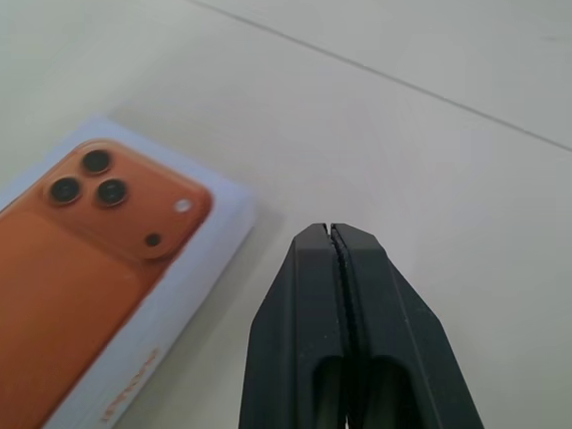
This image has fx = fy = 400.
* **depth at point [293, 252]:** 7.8 centimetres
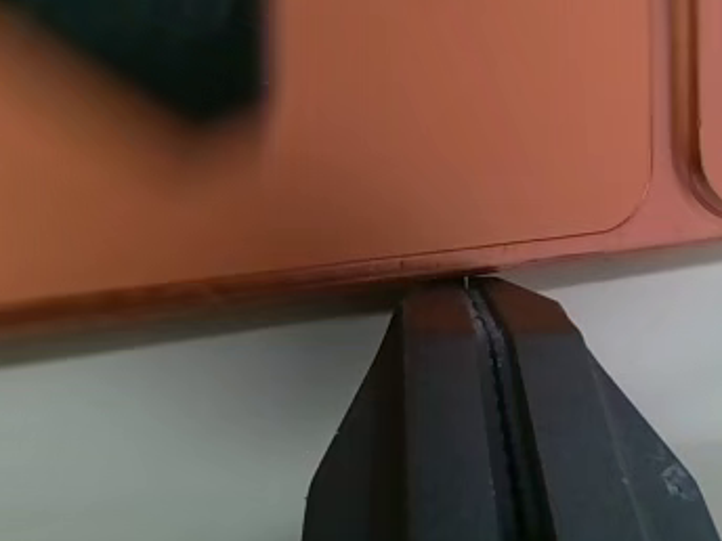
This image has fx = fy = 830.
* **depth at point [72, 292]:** 7.7 centimetres
